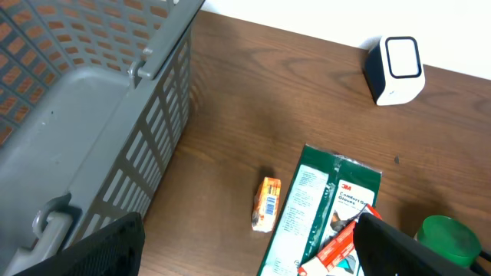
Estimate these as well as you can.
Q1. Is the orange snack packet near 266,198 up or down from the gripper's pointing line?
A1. down

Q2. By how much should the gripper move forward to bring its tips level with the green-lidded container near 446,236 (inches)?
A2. 7

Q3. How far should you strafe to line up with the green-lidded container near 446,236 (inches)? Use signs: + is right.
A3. +11

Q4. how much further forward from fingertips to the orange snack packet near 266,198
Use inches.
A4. 9

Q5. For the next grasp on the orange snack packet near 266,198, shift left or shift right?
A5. right

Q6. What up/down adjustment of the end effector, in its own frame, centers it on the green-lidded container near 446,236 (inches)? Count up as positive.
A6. -8

